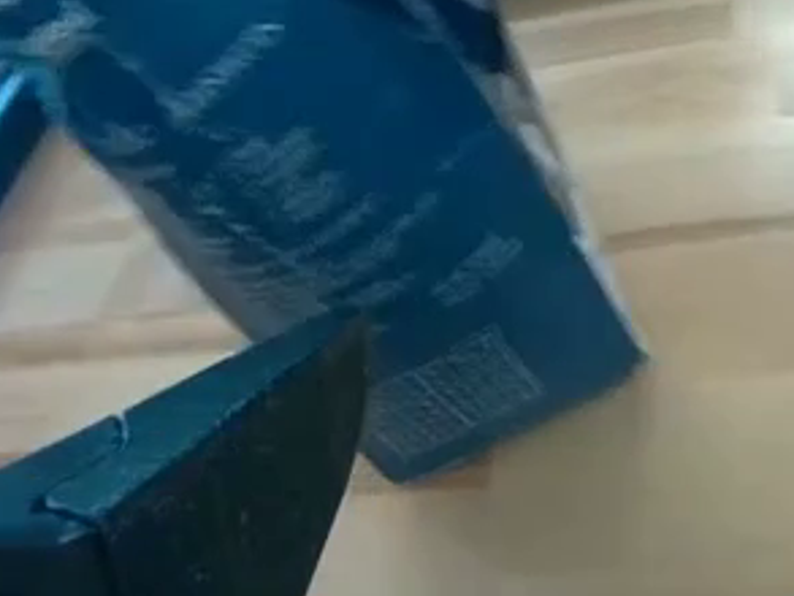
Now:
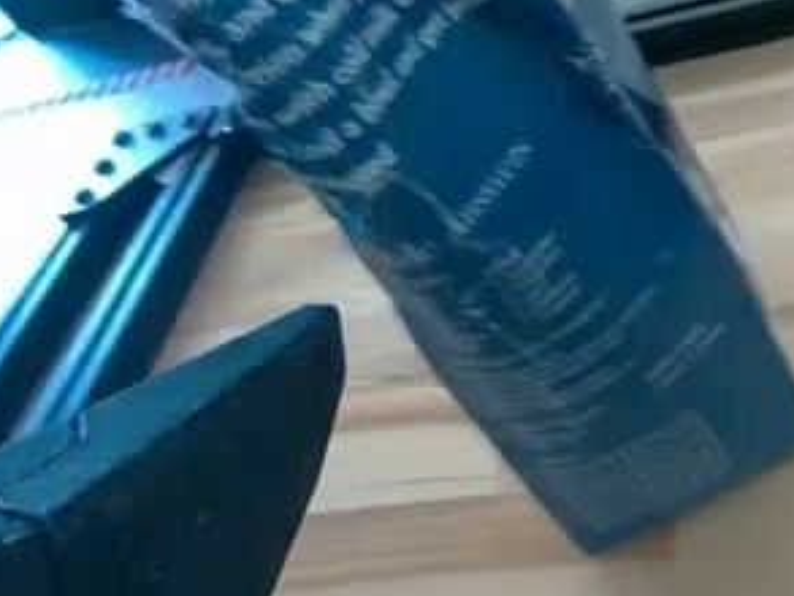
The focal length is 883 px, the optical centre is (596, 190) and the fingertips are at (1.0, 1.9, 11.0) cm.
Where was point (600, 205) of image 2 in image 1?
[368, 98]
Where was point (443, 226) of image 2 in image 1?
[160, 106]
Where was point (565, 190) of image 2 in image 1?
[322, 77]
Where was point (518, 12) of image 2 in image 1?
out of view
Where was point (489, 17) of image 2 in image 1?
out of view
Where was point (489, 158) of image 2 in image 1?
[225, 33]
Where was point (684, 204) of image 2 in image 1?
[473, 105]
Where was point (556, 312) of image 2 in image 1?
[315, 215]
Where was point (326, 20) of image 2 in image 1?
out of view
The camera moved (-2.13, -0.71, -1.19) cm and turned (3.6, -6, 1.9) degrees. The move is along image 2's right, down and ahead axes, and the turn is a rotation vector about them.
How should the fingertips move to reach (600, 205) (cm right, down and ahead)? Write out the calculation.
Same point in image 1: (368, 98)
Lens distortion: small
With the camera's turn undone = (368, 98) rotated by (-3.6, 6, -1.9) degrees = (463, 161)
Parallax in x = 463 - 600 = -137 px
Pixels from centre = 463 - 596 = -133 px
Depth = (focal length * move right - pixels from centre * move ahead) / parallax = (883 * (-2.13) - (-133) * (-1.19)) / (-137) = (-1880.79 - 158.27) / (-137) = -2039.06 / (-137) = 14.9 cm
Right of the camera = (x - centre x) * depth / focal length = (600 - 596) * 14.9 / 883 = 0.1 cm
Down from the camera = (y - centre y) * depth / focal length = (205 - 190) * 14.9 / 883 = 0.3 cm
From the fingertips = (right, down, depth) - fingertips = (0.1, 0.3, 14.9) - (1.0, 1.9, 11.0) = (-0.9, -1.6, 3.9) cm
If I closed now, would that point be between the fingertips? no
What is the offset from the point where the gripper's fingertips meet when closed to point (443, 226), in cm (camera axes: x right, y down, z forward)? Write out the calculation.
Same point in image 1: (160, 106)
Lens distortion: small
With the camera's turn undone = (160, 106) rotated by (-3.6, 6, -1.9) degrees = (270, 177)
Parallax in x = 270 - 443 = -173 px
Pixels from centre = 270 - 596 = -326 px
Depth = (focal length * move right - pixels from centre * move ahead) / parallax = (883 * (-2.13) - (-326) * (-1.19)) / (-173) = (-1880.79 - 387.94) / (-173) = -2268.73 / (-173) = 13.1 cm
Right of the camera = (x - centre x) * depth / focal length = (443 - 596) * 13.1 / 883 = -2.3 cm
Down from the camera = (y - centre y) * depth / focal length = (226 - 190) * 13.1 / 883 = 0.5 cm
From the fingertips = (right, down, depth) - fingertips = (-2.3, 0.5, 13.1) - (1.0, 1.9, 11.0) = (-3.3, -1.4, 2.1) cm
If I closed now, would that point be between the fingertips? no
